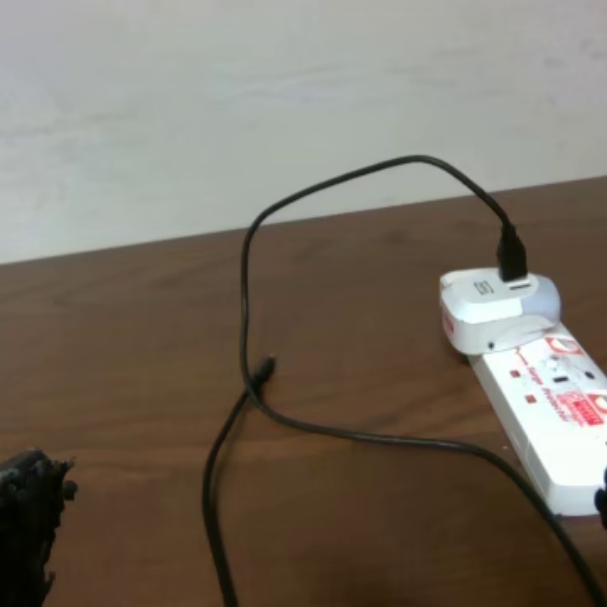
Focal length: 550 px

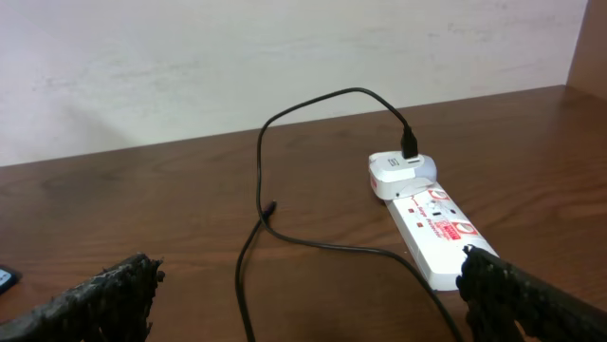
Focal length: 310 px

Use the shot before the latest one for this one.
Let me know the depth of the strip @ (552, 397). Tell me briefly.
Approximately 28.9 centimetres.
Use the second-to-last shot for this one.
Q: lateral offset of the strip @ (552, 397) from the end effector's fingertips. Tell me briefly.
Something like 12.3 centimetres right.
